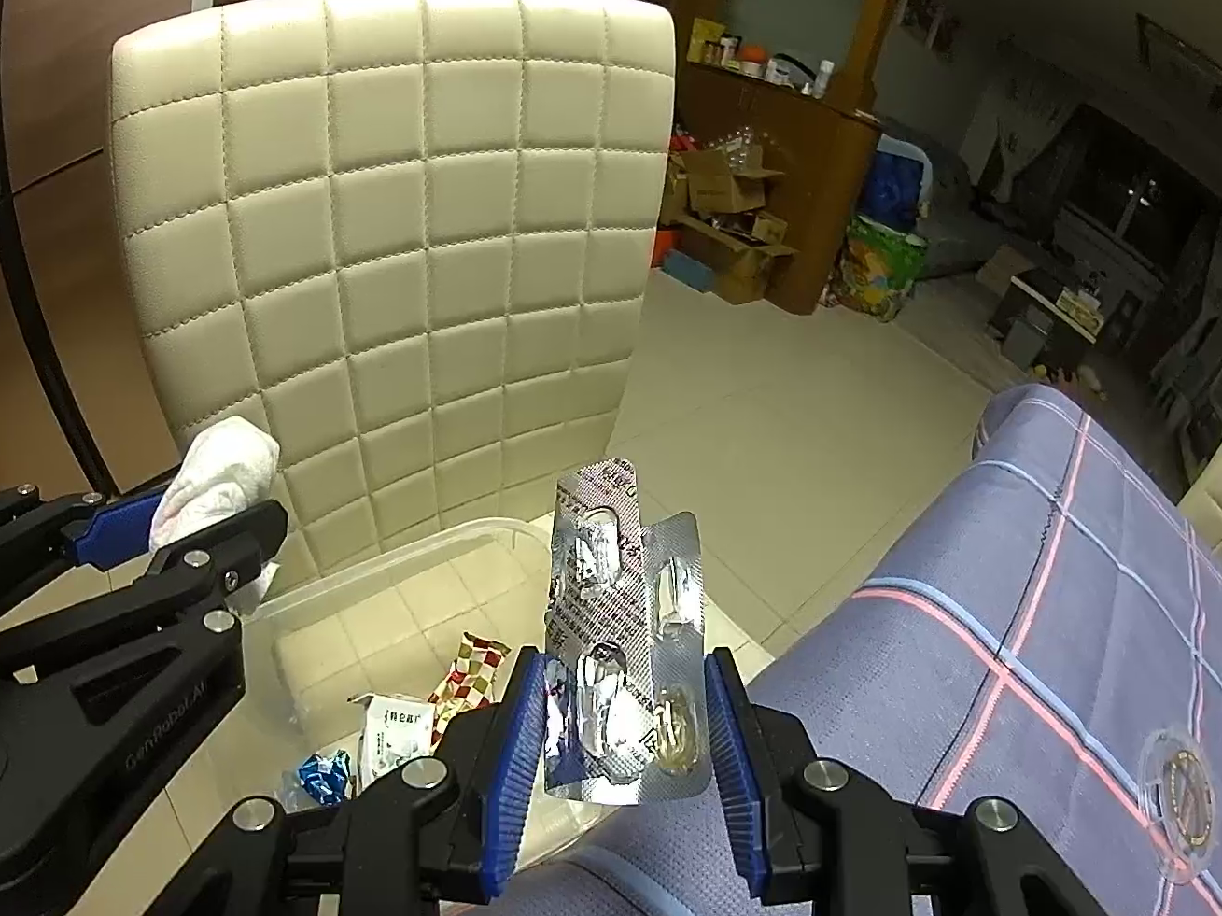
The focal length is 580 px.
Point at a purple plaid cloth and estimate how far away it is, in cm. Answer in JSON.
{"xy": [1048, 621], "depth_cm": 22.7}
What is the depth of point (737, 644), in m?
0.565
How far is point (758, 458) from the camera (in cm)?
148.8
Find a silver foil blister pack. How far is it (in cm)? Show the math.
Location: (624, 633)
Edge pixels: (546, 632), (703, 632)
Span in the image = 703 - 546 = 157 px
True span ≈ 3.1 cm
Distance from the camera = focal length · true span / span in the image = 580 · 3.1 / 157 = 11.5 cm
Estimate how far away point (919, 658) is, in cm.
20.1
